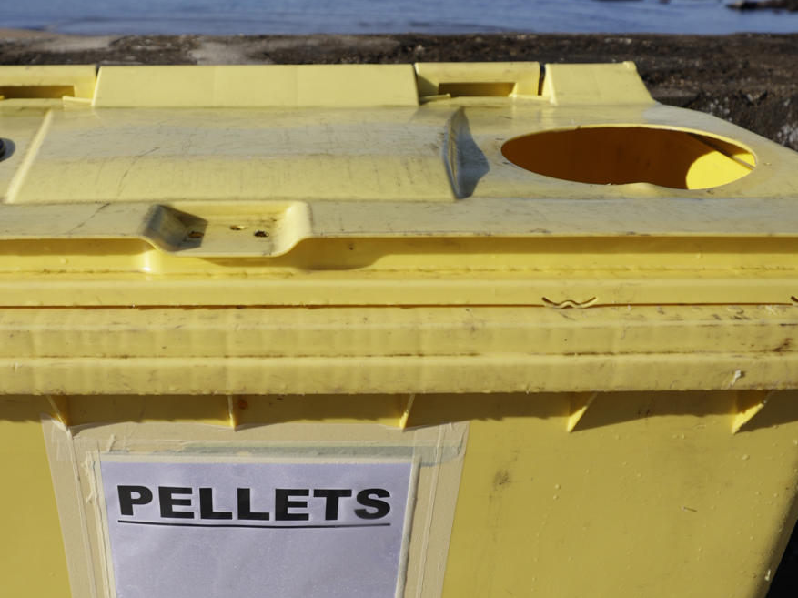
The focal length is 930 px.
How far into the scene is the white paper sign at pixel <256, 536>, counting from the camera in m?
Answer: 0.910
